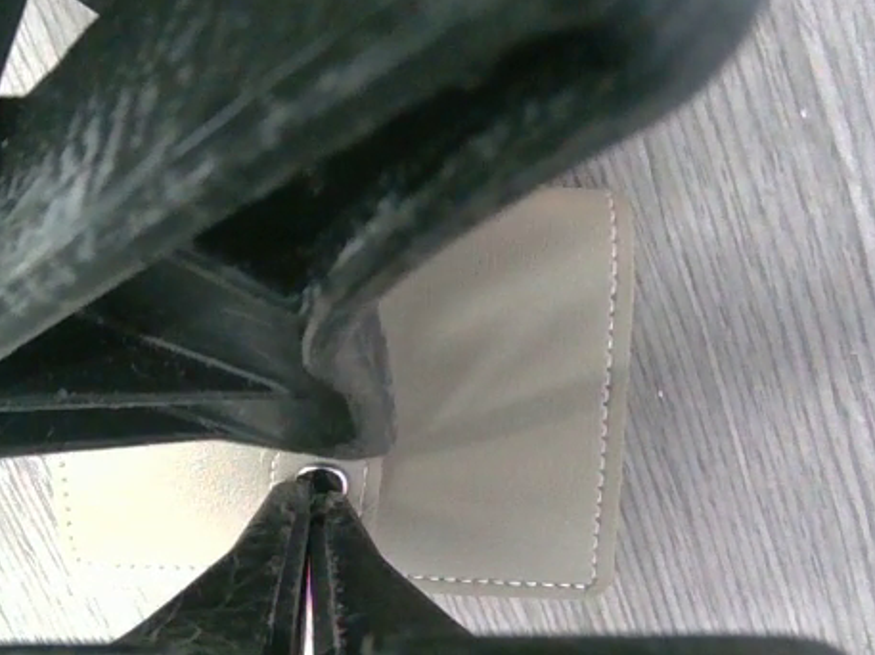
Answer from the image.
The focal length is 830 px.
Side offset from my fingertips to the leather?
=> Maybe 3.2 centimeters to the right.
